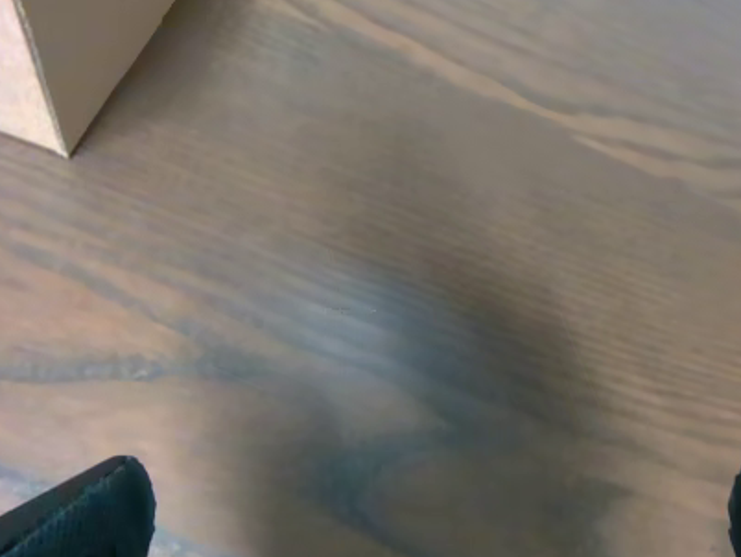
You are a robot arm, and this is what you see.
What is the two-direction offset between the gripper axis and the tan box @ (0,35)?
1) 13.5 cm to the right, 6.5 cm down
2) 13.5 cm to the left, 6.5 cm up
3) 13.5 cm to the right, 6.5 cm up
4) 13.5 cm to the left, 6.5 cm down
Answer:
2) 13.5 cm to the left, 6.5 cm up
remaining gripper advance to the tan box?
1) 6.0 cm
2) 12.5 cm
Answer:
2) 12.5 cm
